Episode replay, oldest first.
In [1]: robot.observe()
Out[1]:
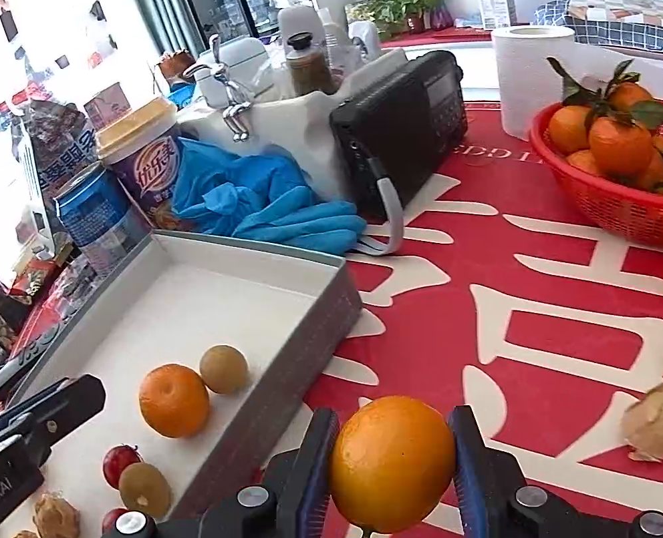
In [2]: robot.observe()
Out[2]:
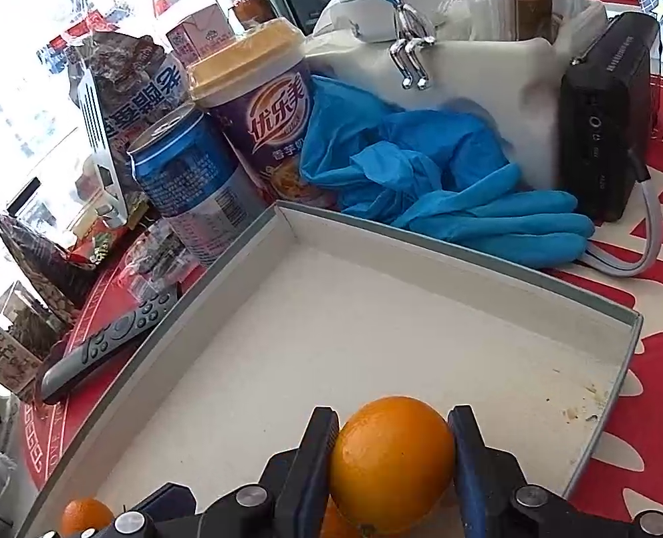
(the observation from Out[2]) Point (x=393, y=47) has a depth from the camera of 0.193 m.
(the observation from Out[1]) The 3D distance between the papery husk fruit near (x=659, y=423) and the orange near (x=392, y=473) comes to 0.104 m.
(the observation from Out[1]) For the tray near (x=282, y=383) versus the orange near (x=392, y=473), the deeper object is the tray.
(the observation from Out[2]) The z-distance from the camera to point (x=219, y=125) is 0.250 m.
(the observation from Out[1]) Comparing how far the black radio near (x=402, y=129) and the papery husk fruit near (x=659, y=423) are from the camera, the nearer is the papery husk fruit.
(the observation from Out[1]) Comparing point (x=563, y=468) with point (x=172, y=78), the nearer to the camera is point (x=563, y=468).
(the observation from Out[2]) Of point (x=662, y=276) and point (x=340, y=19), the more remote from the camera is point (x=340, y=19).
